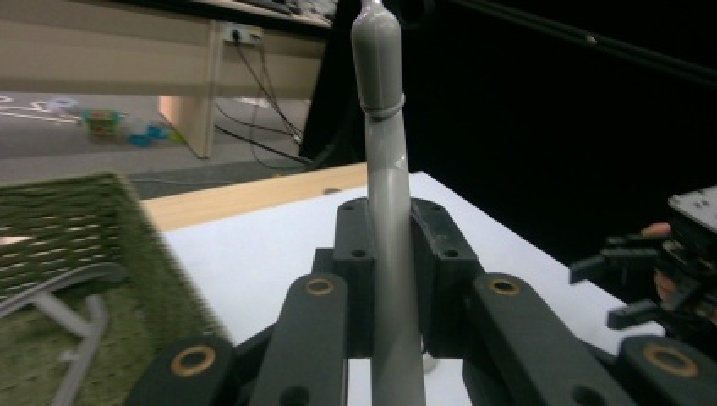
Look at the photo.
**Need the closer of the basket seen at (76,293) and the surface at (27,141) to the camera.**
The basket seen at (76,293).

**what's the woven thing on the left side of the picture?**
a green basket

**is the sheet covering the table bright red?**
no, the sheet on the table is white.

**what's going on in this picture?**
a black gripper is holding a long grey plastic object over a table with a white sheet, with a green woven basket on the left and another gripper on the right.

